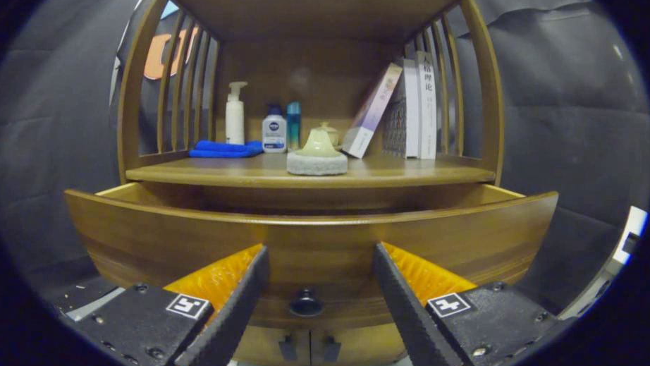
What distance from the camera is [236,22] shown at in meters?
0.375

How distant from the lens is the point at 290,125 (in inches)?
21.46

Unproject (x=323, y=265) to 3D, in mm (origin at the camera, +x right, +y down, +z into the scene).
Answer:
(-1, 70, 158)

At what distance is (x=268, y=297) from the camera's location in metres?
0.165

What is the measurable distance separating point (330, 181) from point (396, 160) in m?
0.219

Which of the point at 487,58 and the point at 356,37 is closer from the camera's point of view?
the point at 487,58

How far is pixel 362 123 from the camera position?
434mm

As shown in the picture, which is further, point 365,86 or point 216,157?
point 365,86

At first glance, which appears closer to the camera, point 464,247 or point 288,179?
point 464,247

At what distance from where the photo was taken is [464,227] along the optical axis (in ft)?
0.520

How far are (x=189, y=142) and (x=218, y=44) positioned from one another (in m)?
0.338

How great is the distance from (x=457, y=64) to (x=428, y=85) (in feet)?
0.312

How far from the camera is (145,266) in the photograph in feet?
0.509

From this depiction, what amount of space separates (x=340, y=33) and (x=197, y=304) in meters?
0.651

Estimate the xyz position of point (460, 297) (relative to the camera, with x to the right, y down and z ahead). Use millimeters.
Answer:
(55, 56, 69)

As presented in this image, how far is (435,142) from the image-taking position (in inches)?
16.93

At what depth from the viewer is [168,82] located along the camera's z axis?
0.303 metres

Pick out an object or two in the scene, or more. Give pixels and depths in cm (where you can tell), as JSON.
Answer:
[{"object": "white pump bottle", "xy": [235, 113], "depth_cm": 48.0}, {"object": "dark round knob", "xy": [307, 305]}, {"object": "blue folded cloth", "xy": [226, 149], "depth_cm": 43.7}]
